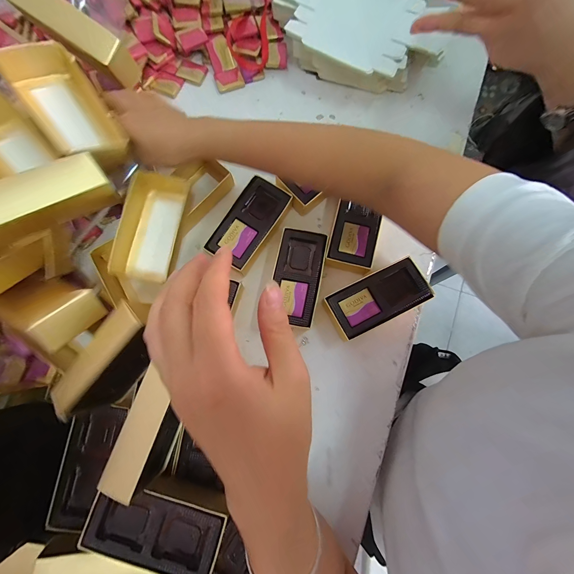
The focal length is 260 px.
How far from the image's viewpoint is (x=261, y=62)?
38.2 cm

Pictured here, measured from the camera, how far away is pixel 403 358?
1.026ft

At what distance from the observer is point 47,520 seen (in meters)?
0.25

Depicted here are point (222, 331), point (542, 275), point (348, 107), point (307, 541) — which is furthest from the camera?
point (348, 107)

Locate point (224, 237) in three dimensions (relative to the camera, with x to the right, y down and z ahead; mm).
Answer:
(-74, -58, 307)

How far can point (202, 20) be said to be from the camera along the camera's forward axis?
38.1 centimetres

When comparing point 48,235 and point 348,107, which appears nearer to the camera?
point 48,235

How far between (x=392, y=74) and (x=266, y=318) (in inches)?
15.69

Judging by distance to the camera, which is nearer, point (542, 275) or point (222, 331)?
point (222, 331)

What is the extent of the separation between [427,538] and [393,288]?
0.22m

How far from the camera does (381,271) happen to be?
30.3 cm

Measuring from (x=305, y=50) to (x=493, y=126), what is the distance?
17.00 inches

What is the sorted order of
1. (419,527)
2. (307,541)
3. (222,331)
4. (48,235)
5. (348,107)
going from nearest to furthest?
(222,331) → (307,541) → (419,527) → (48,235) → (348,107)

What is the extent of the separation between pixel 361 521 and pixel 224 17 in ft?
2.26

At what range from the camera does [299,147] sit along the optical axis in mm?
239

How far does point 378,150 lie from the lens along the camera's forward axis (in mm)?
217

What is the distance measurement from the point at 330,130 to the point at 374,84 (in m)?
0.21

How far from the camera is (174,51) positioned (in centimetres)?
38.0

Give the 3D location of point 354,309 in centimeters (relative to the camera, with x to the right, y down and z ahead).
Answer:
(7.7, 2.5, 29.4)

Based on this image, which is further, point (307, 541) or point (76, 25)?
point (76, 25)

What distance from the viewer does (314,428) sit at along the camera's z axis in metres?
0.30

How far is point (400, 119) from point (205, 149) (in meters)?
0.29

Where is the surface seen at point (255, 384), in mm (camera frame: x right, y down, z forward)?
(-15, 45, 119)
